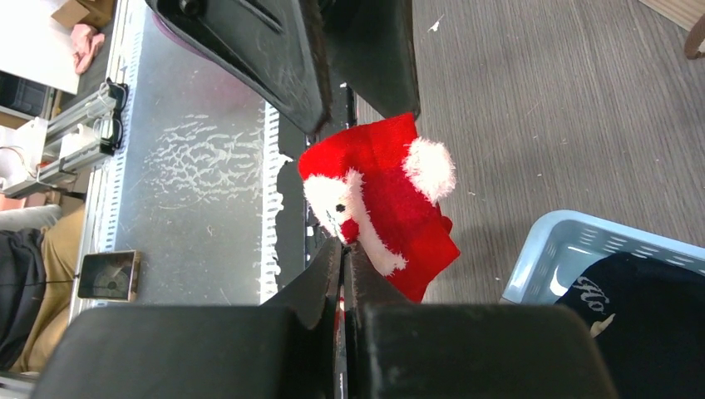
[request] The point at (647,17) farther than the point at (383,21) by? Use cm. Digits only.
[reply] 11.4
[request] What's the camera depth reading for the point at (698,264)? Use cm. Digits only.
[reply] 19.1
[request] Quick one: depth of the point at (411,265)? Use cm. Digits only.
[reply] 14.6
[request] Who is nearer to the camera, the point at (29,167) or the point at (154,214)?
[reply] point at (154,214)
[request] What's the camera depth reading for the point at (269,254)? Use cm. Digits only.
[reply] 43.1
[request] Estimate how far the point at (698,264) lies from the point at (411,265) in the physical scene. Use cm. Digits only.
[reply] 16.8
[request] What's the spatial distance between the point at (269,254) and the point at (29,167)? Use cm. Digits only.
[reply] 69.5
